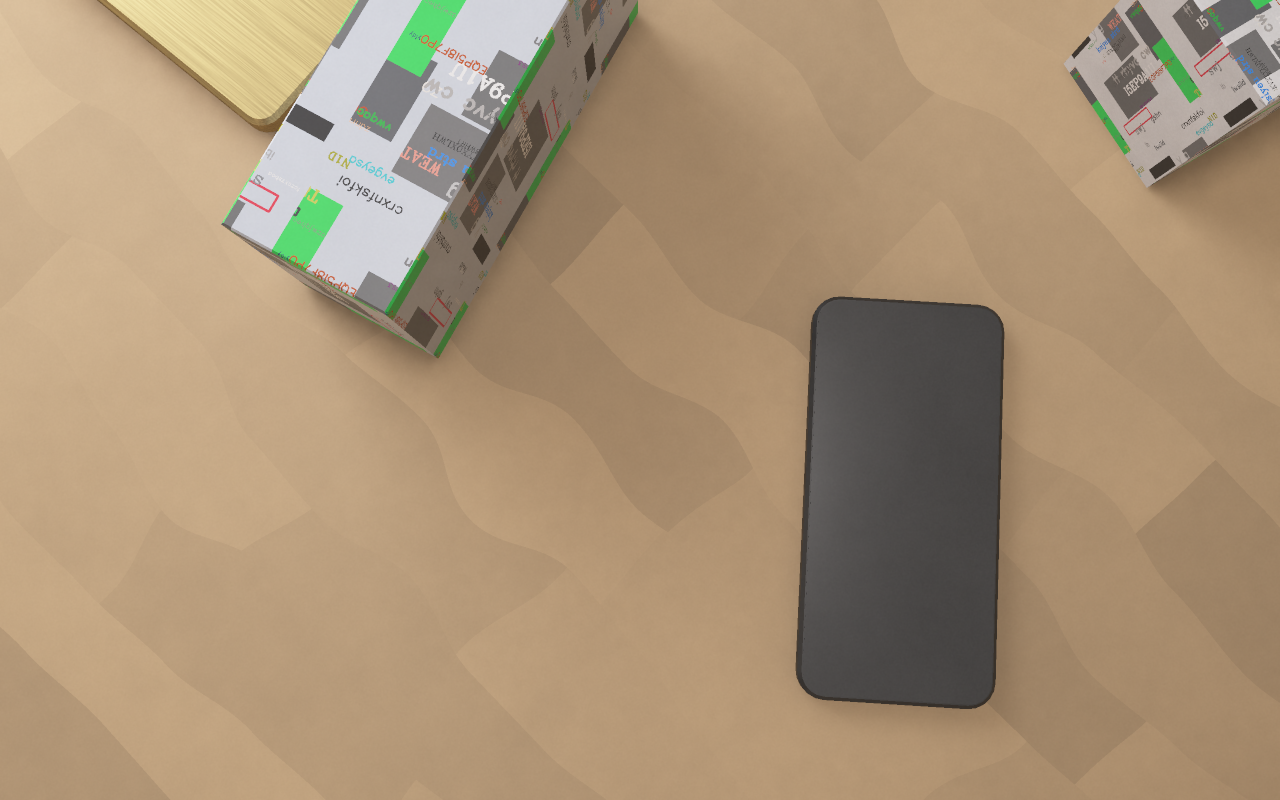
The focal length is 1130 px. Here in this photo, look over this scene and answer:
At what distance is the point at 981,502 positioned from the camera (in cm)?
44.9

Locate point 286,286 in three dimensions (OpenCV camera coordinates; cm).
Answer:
(-14.6, -4.7, 46.9)

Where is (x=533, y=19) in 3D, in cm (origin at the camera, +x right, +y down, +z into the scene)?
(-3.6, -12.8, 38.1)

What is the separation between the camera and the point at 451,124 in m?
0.377

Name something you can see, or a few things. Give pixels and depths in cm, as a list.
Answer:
- phone (901,503): 44.9 cm

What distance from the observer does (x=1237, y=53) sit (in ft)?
1.251

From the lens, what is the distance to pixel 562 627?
452mm

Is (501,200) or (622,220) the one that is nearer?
(501,200)

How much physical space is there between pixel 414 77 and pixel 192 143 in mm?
148

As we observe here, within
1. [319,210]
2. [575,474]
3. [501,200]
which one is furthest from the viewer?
[575,474]

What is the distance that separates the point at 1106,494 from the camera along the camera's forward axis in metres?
0.457

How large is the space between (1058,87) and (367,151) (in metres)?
0.289

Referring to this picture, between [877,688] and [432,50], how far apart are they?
287 millimetres

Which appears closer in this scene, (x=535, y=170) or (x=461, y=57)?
(x=461, y=57)

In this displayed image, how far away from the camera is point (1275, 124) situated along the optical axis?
475 millimetres

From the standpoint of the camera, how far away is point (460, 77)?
1.244ft

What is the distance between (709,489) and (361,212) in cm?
17.6

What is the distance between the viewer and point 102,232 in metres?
0.472
